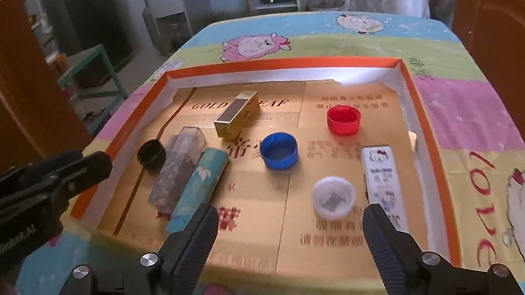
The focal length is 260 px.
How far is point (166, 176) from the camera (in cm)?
19.1
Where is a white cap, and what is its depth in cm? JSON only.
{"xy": [332, 194], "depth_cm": 17.6}
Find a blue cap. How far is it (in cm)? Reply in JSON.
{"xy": [279, 149], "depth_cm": 21.0}
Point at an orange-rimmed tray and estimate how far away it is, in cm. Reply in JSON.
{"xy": [405, 75], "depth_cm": 24.4}
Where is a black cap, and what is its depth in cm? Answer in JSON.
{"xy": [151, 153], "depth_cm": 22.4}
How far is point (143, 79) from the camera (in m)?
1.856
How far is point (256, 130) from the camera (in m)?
0.240
